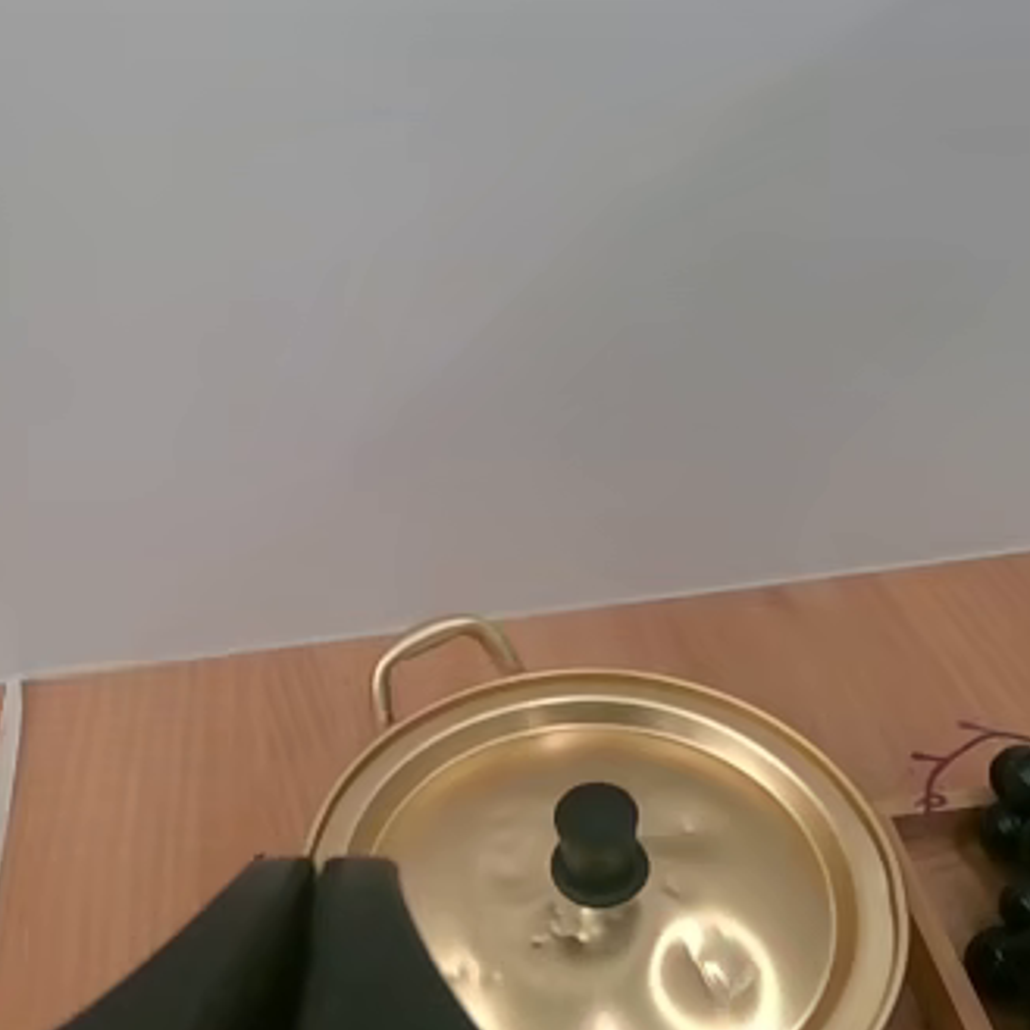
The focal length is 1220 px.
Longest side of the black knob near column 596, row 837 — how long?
35mm
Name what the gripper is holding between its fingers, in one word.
Nothing
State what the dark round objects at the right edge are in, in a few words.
In a wooden tray
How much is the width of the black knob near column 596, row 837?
24mm
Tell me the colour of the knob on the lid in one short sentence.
The knob is black.
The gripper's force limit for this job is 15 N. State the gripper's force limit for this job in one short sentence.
The force limit is 15 N.
